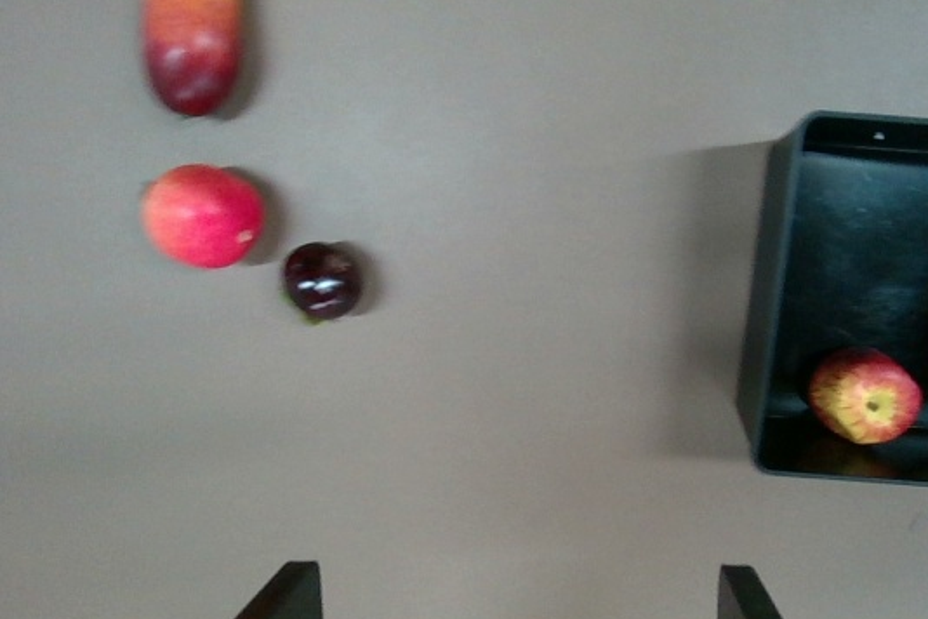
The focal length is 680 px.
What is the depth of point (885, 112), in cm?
50.7
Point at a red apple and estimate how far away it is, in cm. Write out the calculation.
Location: (202, 214)
Edge pixels: (179, 259), (223, 170)
Size in the image = sqrt((223 - 179)**2 + (259 - 170)**2) = 99 px
Real size ~ 7.3 cm
Depth = focal length * real size / size in the image = 680 * 7.3 / 99 = 50.1 cm
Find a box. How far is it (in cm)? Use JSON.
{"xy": [874, 199], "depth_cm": 52.2}
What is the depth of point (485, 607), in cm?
62.0
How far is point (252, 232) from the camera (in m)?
0.509
